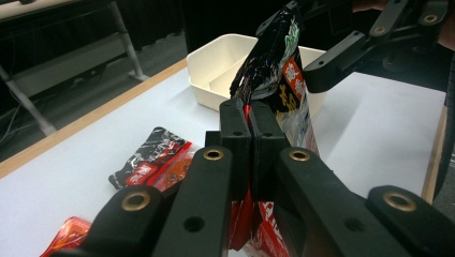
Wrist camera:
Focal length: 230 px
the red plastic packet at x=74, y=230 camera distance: 28.2 centimetres
